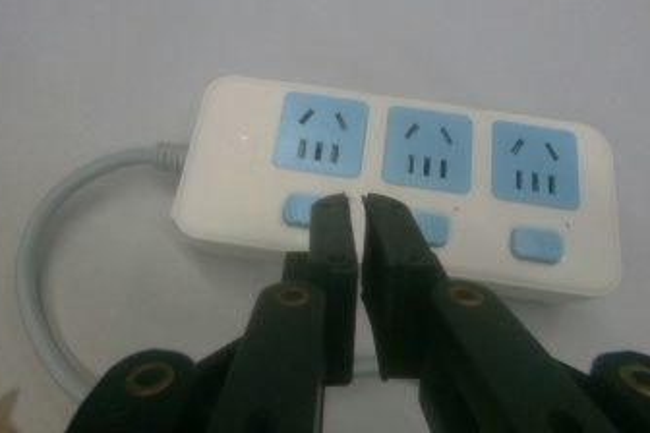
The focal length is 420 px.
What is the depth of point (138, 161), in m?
0.178
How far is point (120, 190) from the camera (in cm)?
18.8
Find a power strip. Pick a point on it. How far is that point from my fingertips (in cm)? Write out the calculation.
Where the fingertips would meet: at (351, 225), depth ≈ 11.2 cm
Power strip: at (393, 186), depth ≈ 16.0 cm
Ahead = object depth − fingertip depth = 16.0 − 11.2 = 4.8 cm
Right of the fingertips ≈ 2.0 cm
Down from the fingertips ≈ -1.2 cm
Distance = √(ahead² + right² + down²) = √(4.8² + 2.0² + (-1.2)²) = 5.3 cm
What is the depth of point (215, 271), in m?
0.177
